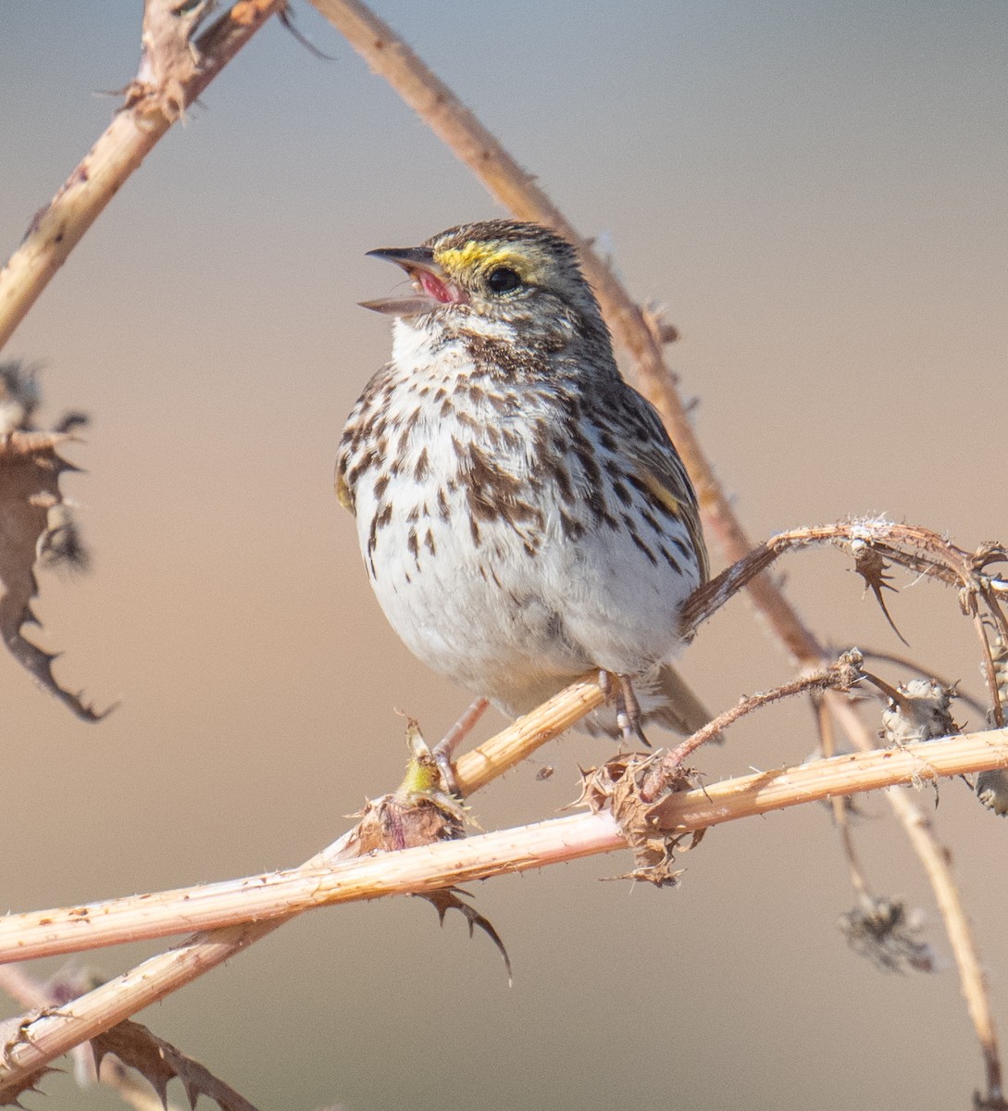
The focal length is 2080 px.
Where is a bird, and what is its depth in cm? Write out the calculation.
Pixel: (522, 487)
Edge pixels: (438, 238), (616, 735)
Size in the image = sqrt((616 - 438)^2 + (735 - 238)^2) = 528 px
Actual size: about 9.0 cm
Depth = focal length * actual size / size in the image = 2080 * 9.0 / 528 = 35.5 cm
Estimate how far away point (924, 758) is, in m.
0.233
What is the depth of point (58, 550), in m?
0.274
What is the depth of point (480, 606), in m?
0.346
